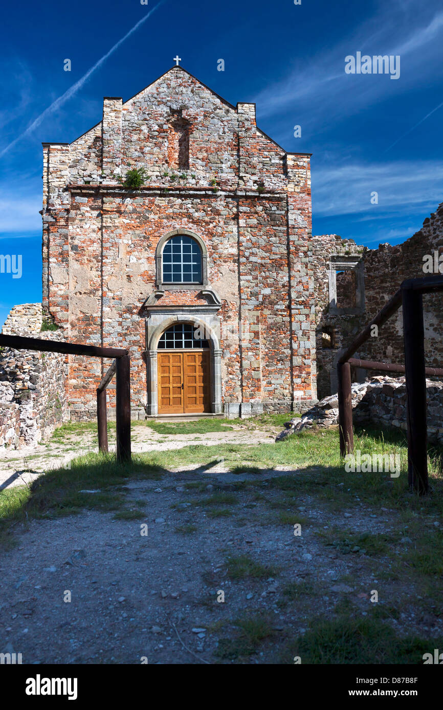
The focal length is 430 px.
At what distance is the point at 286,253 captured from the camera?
1281cm

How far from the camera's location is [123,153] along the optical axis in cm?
1238

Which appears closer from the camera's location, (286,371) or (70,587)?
(70,587)

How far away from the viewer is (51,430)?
996 centimetres

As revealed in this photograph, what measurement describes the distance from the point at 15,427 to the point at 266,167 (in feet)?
32.7

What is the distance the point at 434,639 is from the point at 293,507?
1626 millimetres

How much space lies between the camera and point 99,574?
2418mm

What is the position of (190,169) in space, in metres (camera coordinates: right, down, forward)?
(-0.92, -5.49, 12.68)

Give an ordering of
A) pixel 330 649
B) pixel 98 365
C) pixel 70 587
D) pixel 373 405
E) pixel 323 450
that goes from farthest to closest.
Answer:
pixel 98 365 → pixel 373 405 → pixel 323 450 → pixel 70 587 → pixel 330 649

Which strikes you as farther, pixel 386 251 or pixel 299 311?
pixel 386 251

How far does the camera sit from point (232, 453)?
6.25m

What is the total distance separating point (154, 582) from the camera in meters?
2.30

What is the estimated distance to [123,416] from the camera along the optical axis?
200 inches

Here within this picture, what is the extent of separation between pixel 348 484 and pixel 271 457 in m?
1.81

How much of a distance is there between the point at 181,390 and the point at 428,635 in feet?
35.3

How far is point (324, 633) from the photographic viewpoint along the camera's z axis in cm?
177

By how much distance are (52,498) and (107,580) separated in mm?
1604

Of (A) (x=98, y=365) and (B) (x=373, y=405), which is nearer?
(B) (x=373, y=405)

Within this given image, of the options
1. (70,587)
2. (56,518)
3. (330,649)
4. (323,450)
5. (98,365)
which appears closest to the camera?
(330,649)

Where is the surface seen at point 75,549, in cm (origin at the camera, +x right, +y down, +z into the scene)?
(-93, 125, 273)

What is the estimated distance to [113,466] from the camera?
4824 mm

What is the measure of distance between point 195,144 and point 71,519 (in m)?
12.0

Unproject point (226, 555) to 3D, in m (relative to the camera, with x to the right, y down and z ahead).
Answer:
(0.03, 1.20, 2.56)
